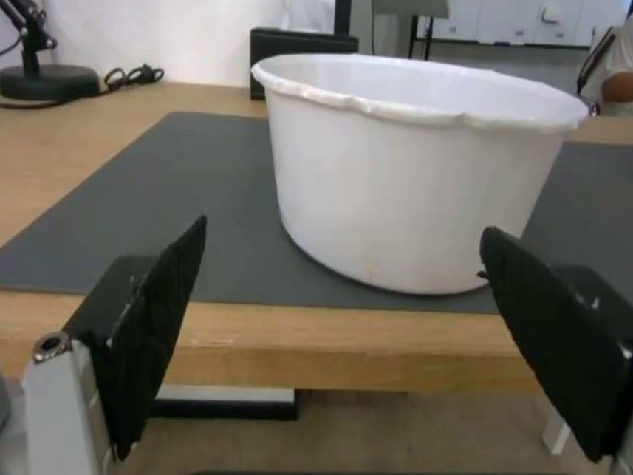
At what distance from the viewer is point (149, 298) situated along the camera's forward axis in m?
0.090

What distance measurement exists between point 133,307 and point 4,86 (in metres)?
0.683

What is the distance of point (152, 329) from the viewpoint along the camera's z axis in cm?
9.2

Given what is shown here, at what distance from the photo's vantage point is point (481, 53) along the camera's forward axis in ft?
9.434

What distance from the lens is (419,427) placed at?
1.152 m

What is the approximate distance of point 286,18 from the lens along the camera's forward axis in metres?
0.691

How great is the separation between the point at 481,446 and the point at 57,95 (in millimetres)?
1269

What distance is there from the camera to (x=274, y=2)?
740 millimetres

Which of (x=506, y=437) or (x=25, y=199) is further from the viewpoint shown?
(x=506, y=437)

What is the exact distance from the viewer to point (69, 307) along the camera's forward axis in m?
0.208

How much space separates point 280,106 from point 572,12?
3.379m

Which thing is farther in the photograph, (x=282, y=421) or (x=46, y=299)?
(x=282, y=421)

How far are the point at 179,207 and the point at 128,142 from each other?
182 mm

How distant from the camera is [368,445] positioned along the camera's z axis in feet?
3.591

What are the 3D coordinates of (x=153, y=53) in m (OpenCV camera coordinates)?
(-0.348, -0.294, 0.758)

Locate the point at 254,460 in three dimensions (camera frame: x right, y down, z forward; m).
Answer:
(-0.180, 0.485, 1.034)

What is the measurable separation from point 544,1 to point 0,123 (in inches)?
128.98

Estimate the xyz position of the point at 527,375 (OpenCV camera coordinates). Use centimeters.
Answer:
(12.3, 6.1, 20.9)

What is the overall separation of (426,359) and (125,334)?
0.166 m

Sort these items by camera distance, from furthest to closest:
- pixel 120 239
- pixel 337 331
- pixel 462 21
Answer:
pixel 462 21 → pixel 120 239 → pixel 337 331

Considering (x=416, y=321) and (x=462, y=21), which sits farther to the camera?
(x=462, y=21)

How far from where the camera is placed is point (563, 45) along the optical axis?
9.059ft

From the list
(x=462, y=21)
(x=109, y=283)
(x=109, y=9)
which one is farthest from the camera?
(x=462, y=21)
